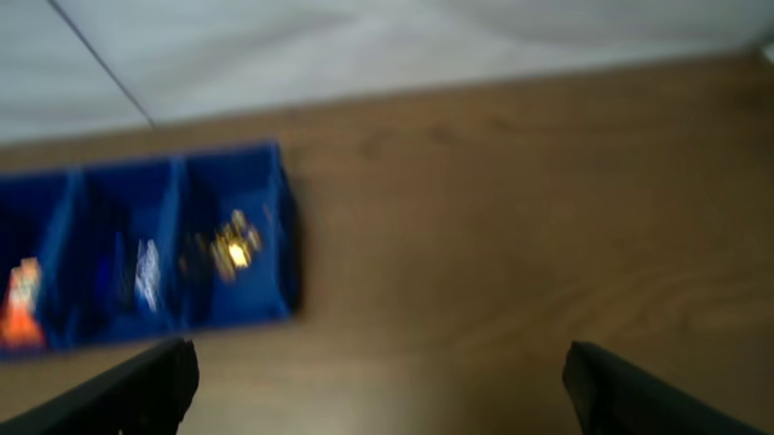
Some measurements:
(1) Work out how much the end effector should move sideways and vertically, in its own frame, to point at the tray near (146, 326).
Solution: 222 mm to the left, then 182 mm down
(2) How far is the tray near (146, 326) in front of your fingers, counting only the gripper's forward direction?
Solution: ~194 mm
